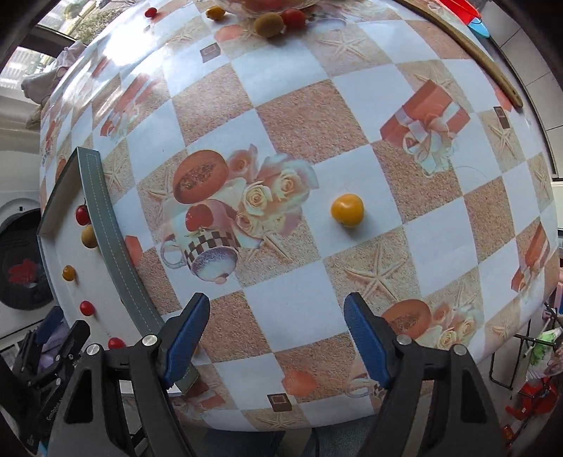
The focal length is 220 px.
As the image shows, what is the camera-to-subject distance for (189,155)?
0.532 ft

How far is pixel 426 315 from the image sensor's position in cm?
14.0

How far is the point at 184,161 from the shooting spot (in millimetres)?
164

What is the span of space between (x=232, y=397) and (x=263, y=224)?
18.3 centimetres

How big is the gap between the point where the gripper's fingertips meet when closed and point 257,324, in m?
0.054

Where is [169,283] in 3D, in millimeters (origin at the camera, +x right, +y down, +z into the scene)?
(-99, 41, 181)

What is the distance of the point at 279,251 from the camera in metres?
0.158

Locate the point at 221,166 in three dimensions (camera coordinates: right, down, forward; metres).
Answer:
(-0.043, -0.057, 0.158)

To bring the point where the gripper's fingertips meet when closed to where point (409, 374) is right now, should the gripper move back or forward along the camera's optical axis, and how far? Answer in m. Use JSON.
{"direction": "back", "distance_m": 0.079}

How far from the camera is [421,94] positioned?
120mm

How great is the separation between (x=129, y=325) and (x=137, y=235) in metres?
0.110

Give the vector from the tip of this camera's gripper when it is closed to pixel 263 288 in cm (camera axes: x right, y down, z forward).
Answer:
(-1.1, 0.1, 3.5)

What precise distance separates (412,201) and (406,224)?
0.059ft

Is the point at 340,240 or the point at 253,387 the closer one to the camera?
the point at 340,240

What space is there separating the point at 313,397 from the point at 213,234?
17.4 centimetres

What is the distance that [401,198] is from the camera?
0.450ft

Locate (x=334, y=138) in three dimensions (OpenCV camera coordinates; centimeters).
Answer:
(4.2, -7.4, 14.1)

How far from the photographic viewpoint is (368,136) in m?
0.136

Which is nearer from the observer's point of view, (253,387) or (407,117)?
(407,117)

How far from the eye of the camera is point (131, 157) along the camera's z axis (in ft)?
0.570

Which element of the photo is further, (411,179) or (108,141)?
(108,141)

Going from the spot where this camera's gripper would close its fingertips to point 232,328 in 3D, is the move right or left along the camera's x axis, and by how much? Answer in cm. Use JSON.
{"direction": "left", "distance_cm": 3.9}

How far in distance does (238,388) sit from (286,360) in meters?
0.067

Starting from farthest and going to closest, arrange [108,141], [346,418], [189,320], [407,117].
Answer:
[108,141] > [346,418] > [407,117] > [189,320]

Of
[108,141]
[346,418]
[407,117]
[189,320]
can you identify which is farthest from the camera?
[108,141]

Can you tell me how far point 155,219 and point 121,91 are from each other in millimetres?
189

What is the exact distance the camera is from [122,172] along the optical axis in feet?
0.585
